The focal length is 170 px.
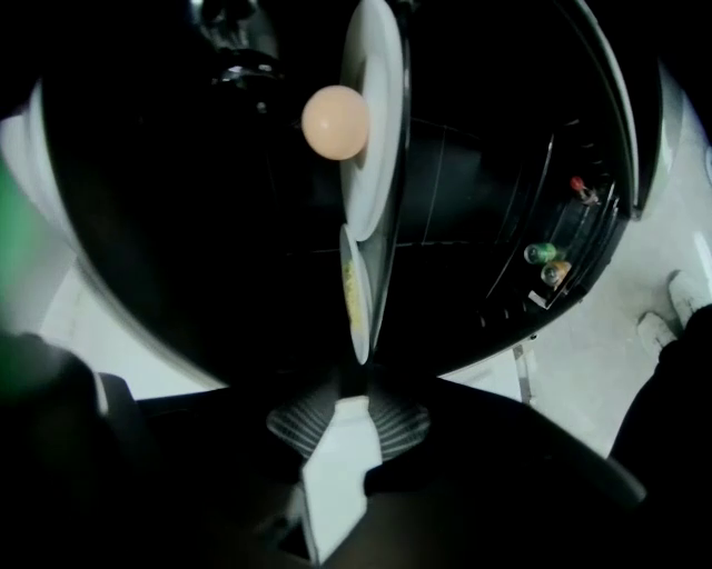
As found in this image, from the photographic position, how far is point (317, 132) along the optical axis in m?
0.07

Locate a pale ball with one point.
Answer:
(336, 122)

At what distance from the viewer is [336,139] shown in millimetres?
75

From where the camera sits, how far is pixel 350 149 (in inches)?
3.23
